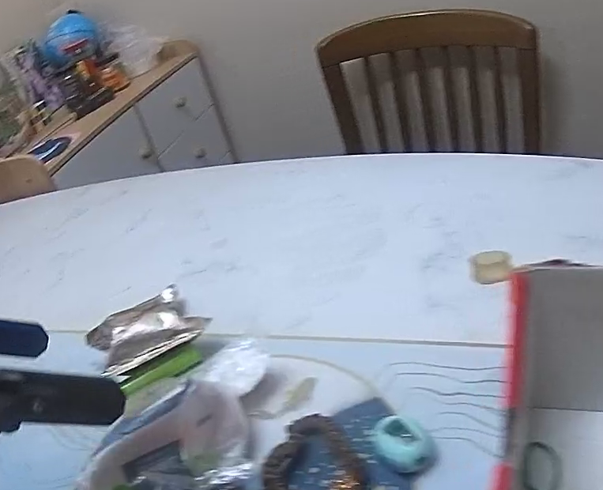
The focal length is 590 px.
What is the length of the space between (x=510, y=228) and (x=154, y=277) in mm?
350

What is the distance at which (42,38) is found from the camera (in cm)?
132.8

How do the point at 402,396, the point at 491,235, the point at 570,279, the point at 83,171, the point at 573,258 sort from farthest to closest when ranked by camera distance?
1. the point at 83,171
2. the point at 491,235
3. the point at 573,258
4. the point at 402,396
5. the point at 570,279

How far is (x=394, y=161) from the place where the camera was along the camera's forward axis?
2.171ft

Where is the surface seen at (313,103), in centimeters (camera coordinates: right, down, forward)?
(2.5, -34.5, 140.6)

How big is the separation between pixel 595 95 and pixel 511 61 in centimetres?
21.6

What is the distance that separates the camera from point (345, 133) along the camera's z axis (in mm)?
1302

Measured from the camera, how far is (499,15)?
106.2 centimetres

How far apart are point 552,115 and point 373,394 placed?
106.4cm

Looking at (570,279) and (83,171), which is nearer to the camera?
(570,279)

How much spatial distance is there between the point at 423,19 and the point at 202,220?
2.393 ft

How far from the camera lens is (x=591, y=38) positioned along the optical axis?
3.595 feet

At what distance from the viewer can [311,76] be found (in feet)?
4.46

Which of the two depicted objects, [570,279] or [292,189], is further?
[292,189]

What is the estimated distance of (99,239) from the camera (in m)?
0.71

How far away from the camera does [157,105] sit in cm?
123.5

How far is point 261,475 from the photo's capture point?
0.34 m

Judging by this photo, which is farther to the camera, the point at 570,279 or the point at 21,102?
the point at 21,102

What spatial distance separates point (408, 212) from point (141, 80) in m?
0.92

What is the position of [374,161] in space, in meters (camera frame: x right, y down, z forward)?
(0.083, -0.098, 0.675)

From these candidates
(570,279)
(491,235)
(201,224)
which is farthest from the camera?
(201,224)

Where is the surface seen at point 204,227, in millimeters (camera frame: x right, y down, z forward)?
(-107, -22, 651)

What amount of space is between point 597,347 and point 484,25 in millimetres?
948
